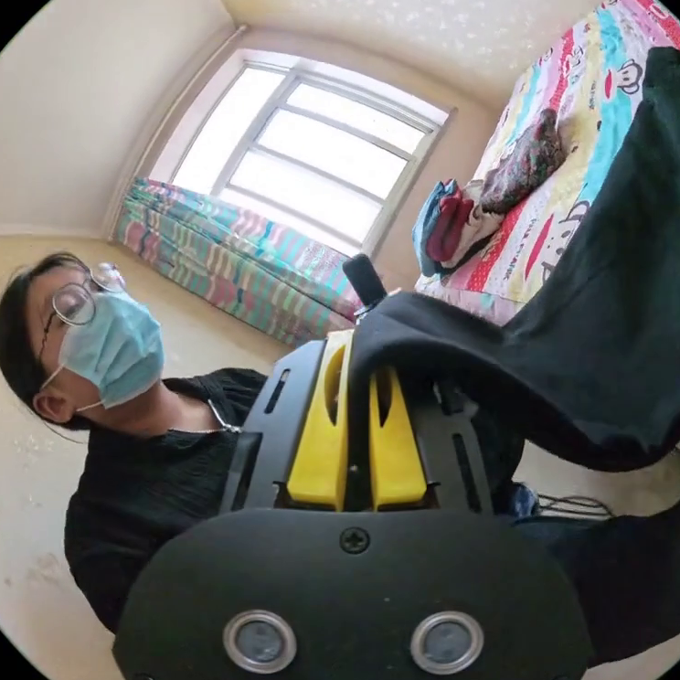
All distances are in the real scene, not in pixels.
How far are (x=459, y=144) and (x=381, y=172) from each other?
61.4 cm

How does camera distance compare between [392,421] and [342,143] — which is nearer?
[392,421]

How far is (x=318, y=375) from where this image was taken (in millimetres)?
93

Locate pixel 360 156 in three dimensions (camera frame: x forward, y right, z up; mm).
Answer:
(1638, 141, 1385)

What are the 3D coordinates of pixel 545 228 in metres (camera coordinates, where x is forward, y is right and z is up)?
(0.399, 0.430, 0.239)

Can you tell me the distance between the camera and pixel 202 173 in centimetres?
171.7

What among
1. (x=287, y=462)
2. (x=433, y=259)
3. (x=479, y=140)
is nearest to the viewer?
(x=287, y=462)

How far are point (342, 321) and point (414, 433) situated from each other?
4.638 ft

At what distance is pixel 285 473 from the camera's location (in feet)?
0.205

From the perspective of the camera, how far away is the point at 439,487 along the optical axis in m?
0.057

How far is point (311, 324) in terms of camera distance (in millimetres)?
1510

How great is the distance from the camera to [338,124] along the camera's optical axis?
1.590m

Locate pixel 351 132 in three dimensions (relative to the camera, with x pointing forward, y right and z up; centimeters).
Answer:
(159.9, 6.9, 160.5)

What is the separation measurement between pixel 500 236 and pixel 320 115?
1.896m

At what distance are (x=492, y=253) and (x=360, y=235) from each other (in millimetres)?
1303

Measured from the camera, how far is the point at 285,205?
1739 millimetres

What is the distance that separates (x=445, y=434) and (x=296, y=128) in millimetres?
2336

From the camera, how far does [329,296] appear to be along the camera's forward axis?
147.6 cm

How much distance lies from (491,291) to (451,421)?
23.27 inches

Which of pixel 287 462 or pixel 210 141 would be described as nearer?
pixel 287 462

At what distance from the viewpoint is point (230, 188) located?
172.8cm

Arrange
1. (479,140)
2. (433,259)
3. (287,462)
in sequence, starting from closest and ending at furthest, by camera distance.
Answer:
1. (287,462)
2. (433,259)
3. (479,140)

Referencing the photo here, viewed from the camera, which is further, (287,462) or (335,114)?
(335,114)
